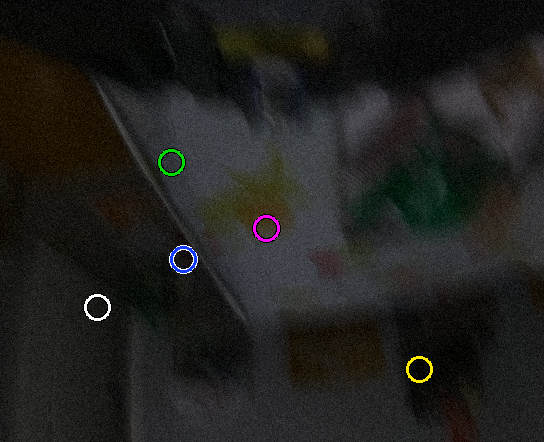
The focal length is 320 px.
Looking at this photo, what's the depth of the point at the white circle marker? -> 228.9 cm
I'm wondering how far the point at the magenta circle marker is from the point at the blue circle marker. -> 127.2 cm
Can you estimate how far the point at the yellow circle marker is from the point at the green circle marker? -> 147.0 cm
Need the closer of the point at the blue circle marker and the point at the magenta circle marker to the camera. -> The point at the magenta circle marker
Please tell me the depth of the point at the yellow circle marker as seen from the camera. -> 124.1 cm
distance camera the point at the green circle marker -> 21.4 cm
